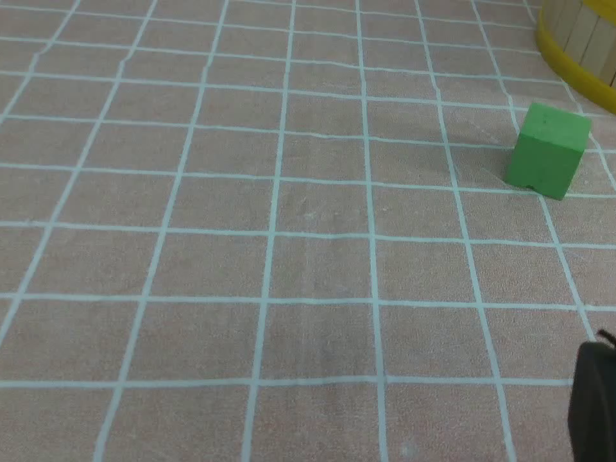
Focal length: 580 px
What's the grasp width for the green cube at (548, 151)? Around 3.4 centimeters across.
